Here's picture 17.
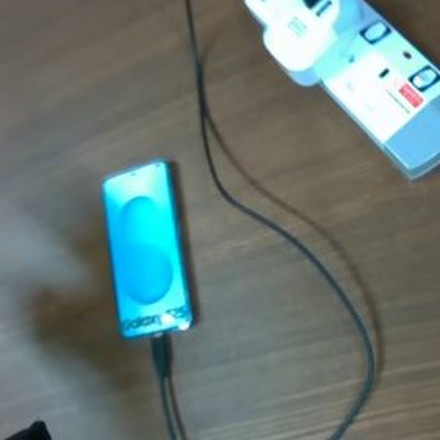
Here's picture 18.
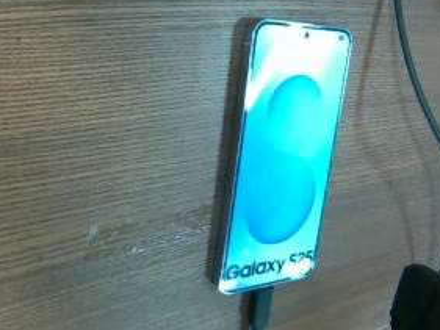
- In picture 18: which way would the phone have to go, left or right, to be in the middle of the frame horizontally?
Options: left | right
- left
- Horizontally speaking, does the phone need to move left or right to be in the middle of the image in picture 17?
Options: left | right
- right
